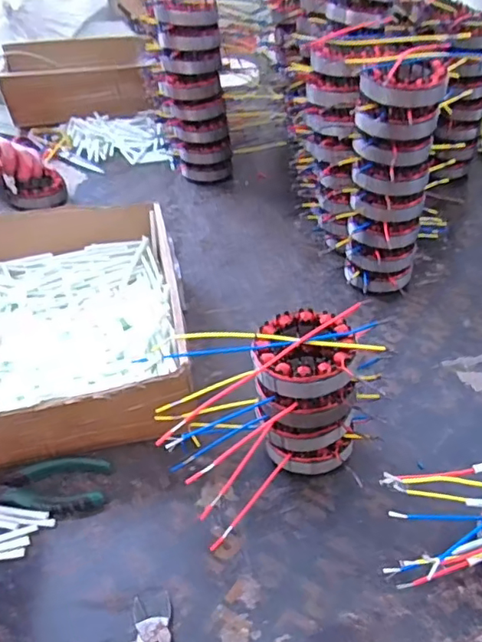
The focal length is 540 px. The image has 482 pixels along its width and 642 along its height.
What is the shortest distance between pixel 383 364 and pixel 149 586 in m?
0.338

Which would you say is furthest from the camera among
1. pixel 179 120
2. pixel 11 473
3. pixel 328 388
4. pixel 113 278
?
pixel 179 120

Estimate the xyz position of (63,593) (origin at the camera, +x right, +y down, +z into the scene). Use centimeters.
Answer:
(-13.9, 21.7, 42.8)

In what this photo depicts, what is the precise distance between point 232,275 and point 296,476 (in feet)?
1.121

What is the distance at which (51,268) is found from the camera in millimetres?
719

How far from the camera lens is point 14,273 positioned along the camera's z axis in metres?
0.709

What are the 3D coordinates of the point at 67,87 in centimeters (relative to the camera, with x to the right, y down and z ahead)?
(-31.3, -42.3, 113.0)

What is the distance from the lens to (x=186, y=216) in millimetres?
886

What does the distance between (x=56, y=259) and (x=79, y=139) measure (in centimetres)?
43.1

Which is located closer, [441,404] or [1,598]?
[1,598]

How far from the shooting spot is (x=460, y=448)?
0.504 meters

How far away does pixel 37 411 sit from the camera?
0.475m

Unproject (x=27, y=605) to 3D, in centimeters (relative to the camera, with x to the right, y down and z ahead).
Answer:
(-16.5, 22.4, 42.5)

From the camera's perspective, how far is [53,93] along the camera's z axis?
112.5 centimetres

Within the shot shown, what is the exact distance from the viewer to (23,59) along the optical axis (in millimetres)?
1254

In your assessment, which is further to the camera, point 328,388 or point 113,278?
point 113,278

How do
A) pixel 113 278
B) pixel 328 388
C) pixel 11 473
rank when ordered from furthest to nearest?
pixel 113 278
pixel 11 473
pixel 328 388

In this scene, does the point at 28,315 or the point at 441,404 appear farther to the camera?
the point at 28,315

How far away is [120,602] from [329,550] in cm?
17.1

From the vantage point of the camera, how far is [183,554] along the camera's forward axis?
0.446 meters

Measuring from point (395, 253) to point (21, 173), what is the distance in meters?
0.575

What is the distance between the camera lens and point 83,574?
0.438 m

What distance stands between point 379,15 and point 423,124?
28.2 centimetres
